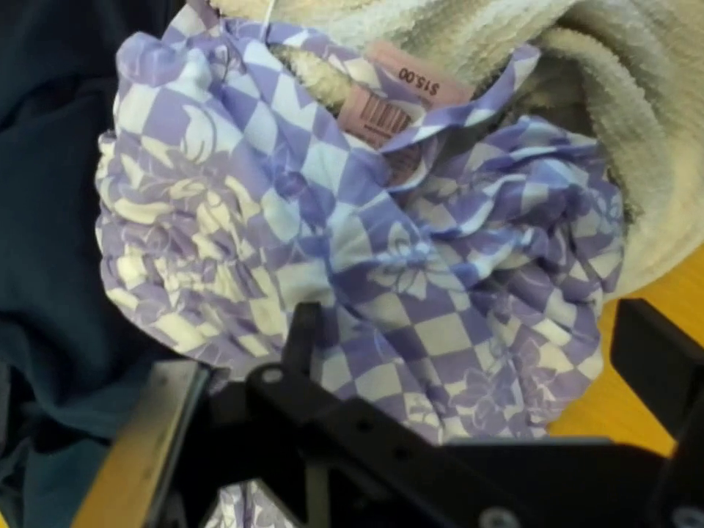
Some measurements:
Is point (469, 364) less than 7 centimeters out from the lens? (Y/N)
N

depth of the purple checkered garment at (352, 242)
15.6 centimeters

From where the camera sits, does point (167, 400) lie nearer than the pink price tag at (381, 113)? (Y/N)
Y

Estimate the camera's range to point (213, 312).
17.4 centimeters

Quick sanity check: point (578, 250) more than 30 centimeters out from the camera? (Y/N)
N

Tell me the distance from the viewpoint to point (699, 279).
24.3 centimeters

